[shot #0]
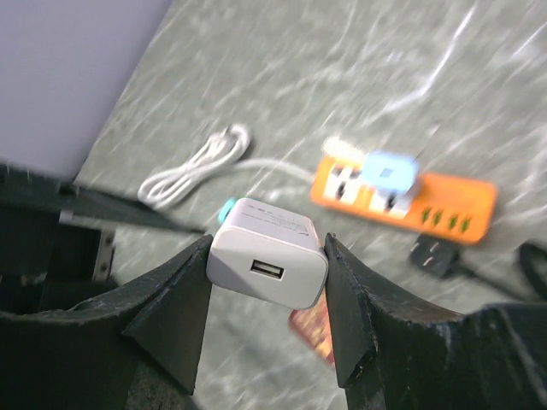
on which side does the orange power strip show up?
right

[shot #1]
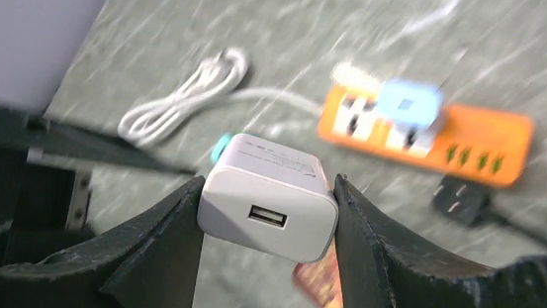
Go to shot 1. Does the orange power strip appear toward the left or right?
right

